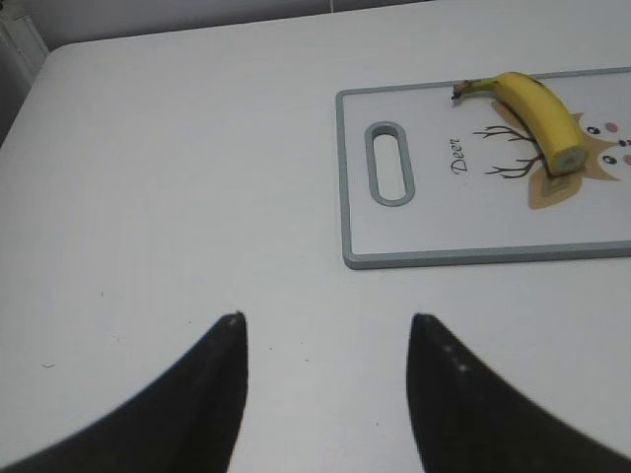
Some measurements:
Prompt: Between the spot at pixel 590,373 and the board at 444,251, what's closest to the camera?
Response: spot at pixel 590,373

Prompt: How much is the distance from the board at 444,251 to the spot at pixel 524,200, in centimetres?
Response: 8.9

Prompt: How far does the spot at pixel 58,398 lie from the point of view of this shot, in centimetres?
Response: 35.0

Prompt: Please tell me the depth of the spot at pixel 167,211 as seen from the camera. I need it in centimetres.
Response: 45.4

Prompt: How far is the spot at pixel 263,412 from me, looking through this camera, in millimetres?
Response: 329

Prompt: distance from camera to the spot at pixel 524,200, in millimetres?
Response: 416

